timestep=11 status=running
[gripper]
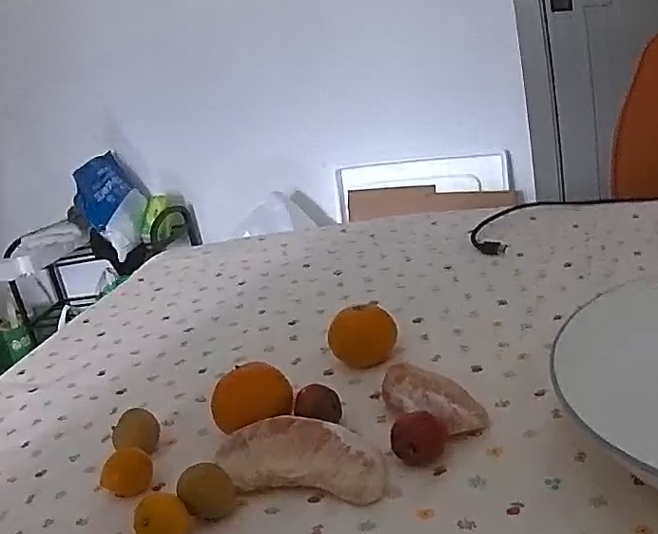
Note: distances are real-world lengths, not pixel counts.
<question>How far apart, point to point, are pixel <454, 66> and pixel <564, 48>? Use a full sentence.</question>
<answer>Pixel <454, 66> and pixel <564, 48> sit about 0.29 m from each other.</answer>
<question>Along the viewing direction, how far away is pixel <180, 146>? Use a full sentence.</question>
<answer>The estimated depth of pixel <180, 146> from the camera is 2.08 m.</answer>
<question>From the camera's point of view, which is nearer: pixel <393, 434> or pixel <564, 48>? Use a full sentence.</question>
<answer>Comparing pixel <393, 434> with pixel <564, 48>, the nearer to the camera is pixel <393, 434>.</answer>
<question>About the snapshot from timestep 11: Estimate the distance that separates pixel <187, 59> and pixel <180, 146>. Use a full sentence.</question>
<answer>As the crow flies, pixel <187, 59> to pixel <180, 146> is 0.27 m.</answer>
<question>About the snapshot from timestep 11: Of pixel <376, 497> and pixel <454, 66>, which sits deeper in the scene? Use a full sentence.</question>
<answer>Between pixel <376, 497> and pixel <454, 66>, the greater distance from the camera belongs to pixel <454, 66>.</answer>
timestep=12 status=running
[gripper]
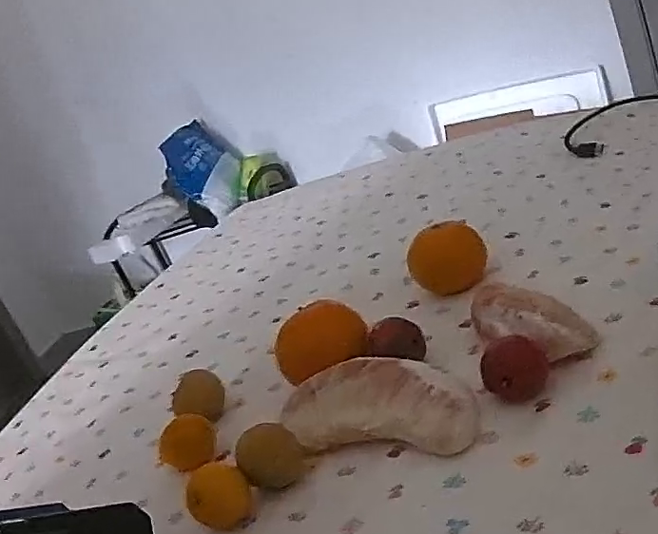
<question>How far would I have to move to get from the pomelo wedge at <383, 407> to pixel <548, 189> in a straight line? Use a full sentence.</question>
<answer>The real-world distance between the pomelo wedge at <383, 407> and pixel <548, 189> is approximately 0.23 m.</answer>
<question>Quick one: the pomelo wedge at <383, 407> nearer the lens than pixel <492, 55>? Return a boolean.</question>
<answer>true</answer>
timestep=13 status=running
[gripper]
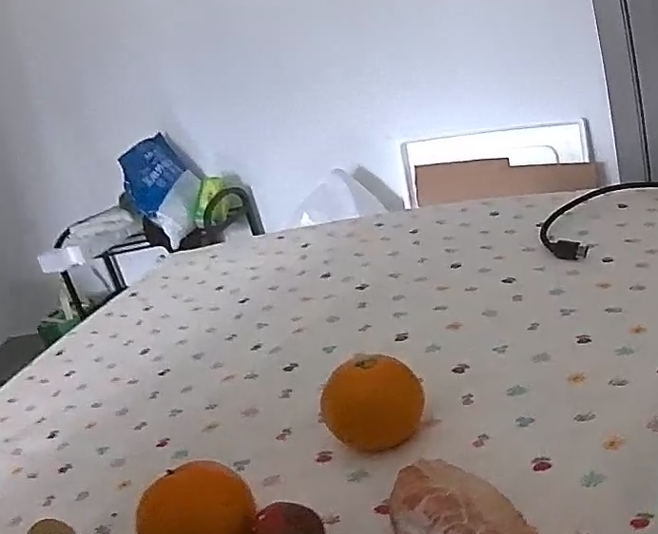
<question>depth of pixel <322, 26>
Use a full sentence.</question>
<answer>The picture puts pixel <322, 26> at a depth of 1.75 m.</answer>
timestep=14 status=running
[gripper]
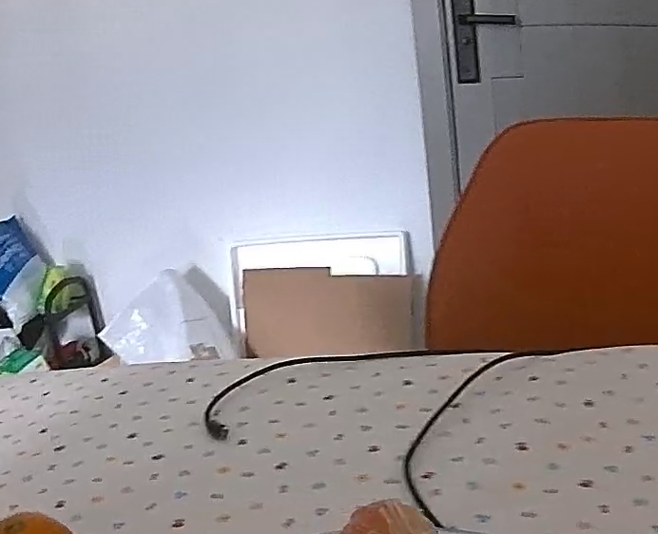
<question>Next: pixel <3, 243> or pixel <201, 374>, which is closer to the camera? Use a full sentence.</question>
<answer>Of pixel <3, 243> and pixel <201, 374>, the shallower in depth is pixel <201, 374>.</answer>
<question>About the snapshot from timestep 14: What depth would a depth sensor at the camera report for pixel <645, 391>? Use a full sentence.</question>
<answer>The camera sees pixel <645, 391> at a depth of 0.43 m.</answer>
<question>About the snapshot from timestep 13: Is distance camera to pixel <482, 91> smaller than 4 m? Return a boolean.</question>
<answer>true</answer>
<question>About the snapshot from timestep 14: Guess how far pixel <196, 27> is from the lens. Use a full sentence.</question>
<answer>Measured from the camera, pixel <196, 27> is 1.75 m away.</answer>
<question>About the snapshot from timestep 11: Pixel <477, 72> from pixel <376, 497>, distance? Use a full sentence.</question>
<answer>The distance from pixel <477, 72> to pixel <376, 497> is 1.62 m.</answer>
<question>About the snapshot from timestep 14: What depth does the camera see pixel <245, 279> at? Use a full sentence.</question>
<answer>The depth of pixel <245, 279> is 1.84 m.</answer>
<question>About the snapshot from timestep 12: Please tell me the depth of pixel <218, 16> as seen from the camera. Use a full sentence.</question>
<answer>Seen from the camera, pixel <218, 16> lies at a depth of 1.97 m.</answer>
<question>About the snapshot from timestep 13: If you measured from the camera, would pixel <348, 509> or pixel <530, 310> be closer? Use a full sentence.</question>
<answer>Comparing pixel <348, 509> with pixel <530, 310>, the nearer to the camera is pixel <348, 509>.</answer>
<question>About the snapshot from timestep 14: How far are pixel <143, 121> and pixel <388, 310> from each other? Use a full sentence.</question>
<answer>The actual distance between pixel <143, 121> and pixel <388, 310> is close to 0.83 m.</answer>
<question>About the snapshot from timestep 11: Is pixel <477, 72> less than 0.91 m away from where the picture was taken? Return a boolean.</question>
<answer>false</answer>
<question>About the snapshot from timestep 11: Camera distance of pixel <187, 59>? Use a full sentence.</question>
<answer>The z-distance from the camera to pixel <187, 59> is 1.98 m.</answer>
